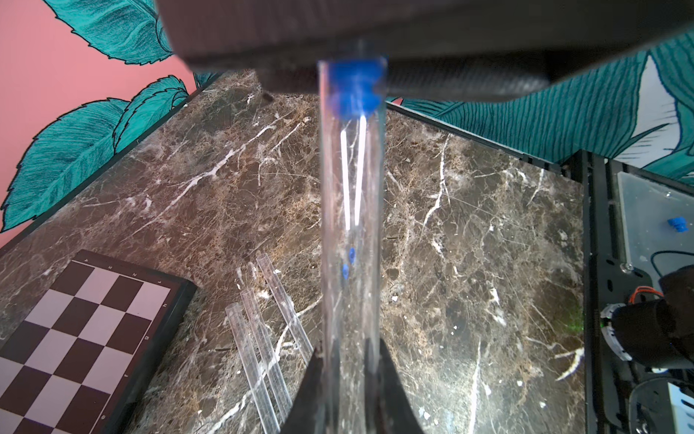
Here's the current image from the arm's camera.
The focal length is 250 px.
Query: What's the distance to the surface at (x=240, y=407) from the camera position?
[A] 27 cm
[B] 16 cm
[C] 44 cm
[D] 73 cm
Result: A
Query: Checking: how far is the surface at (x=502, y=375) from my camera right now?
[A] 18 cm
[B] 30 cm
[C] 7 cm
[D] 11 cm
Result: B
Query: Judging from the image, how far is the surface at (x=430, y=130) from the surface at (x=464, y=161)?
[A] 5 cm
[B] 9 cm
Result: B
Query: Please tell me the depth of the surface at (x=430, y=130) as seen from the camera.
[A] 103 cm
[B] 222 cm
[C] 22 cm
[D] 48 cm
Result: D
